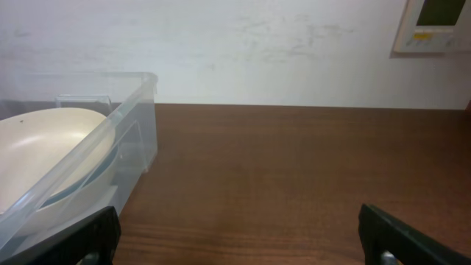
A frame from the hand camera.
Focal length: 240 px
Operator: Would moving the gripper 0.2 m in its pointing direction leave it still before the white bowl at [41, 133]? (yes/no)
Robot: yes
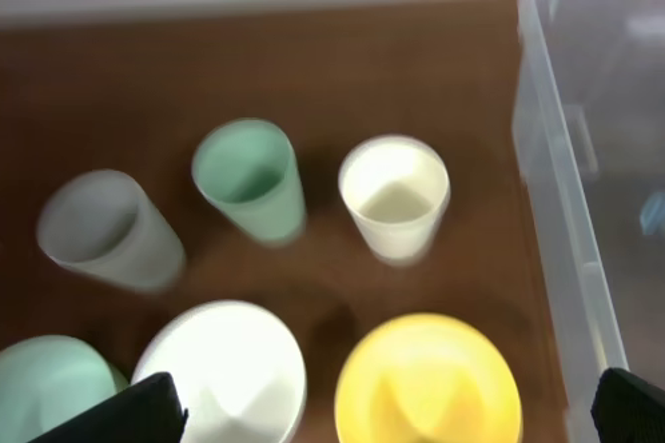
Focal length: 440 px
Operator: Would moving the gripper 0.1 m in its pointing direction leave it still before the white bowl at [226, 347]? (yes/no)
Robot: yes
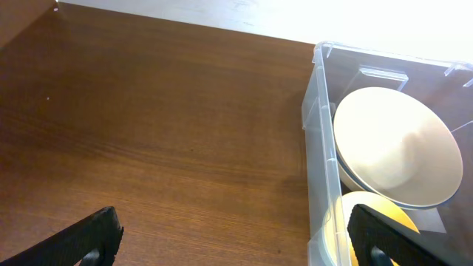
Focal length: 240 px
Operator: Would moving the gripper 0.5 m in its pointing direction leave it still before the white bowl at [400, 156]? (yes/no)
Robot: no
